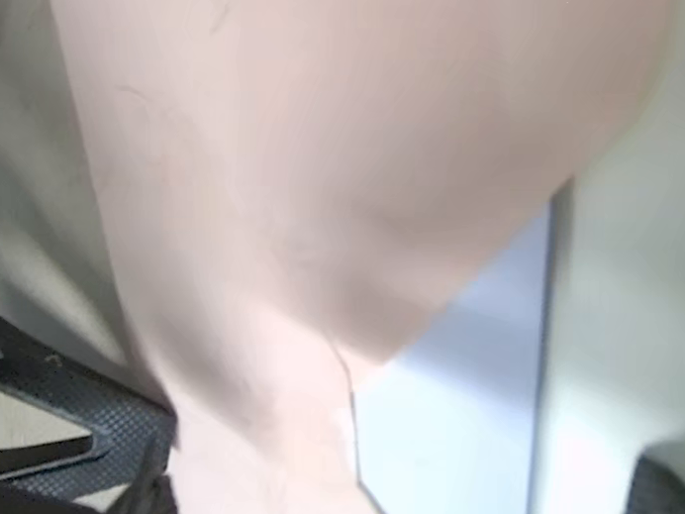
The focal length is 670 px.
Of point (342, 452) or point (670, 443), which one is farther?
point (342, 452)

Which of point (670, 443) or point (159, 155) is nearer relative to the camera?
point (670, 443)

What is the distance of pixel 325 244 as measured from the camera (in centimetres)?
11.4

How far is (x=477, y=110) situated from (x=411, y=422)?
0.06m

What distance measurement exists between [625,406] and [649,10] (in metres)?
0.05

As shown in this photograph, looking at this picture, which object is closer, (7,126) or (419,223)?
(419,223)

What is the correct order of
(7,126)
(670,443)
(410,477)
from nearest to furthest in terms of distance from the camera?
(670,443) → (410,477) → (7,126)

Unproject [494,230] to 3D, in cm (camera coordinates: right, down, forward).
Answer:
(2.2, -0.4, 9.5)

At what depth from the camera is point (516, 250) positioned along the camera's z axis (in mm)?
94

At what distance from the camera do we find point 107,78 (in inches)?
4.95

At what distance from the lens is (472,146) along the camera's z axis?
90 millimetres

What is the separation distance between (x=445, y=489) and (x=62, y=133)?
0.328 ft

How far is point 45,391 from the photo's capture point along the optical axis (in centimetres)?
15.0

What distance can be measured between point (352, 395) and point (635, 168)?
0.07 meters

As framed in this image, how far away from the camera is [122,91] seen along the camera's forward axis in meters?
0.12

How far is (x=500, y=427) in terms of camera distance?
110mm

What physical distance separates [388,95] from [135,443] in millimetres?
103

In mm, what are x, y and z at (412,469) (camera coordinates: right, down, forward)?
(13, 34, 126)

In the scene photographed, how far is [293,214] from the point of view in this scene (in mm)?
115

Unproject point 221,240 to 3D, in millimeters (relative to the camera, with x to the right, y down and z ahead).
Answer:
(-22, -4, 129)

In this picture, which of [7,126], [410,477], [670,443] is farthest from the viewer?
[7,126]

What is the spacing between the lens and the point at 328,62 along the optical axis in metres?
0.10
